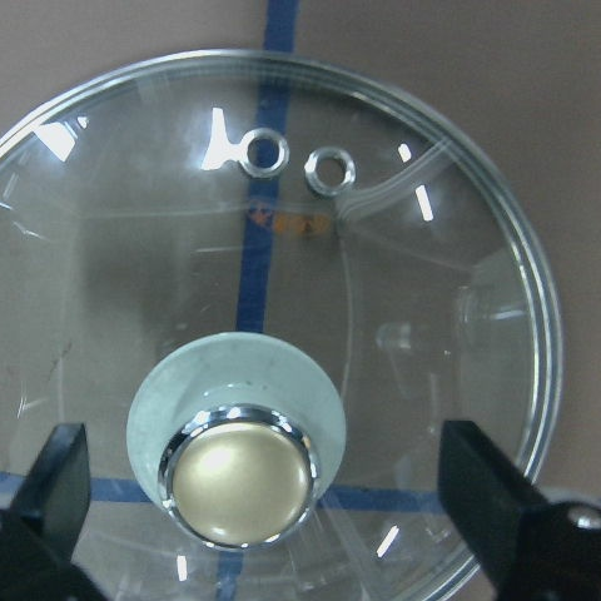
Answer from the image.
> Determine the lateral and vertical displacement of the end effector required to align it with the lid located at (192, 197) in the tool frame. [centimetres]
left by 2.3 cm, up by 6.3 cm
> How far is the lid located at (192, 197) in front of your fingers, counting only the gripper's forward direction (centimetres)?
5.9 cm
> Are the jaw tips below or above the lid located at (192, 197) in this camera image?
below
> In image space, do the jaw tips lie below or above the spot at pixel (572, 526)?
above
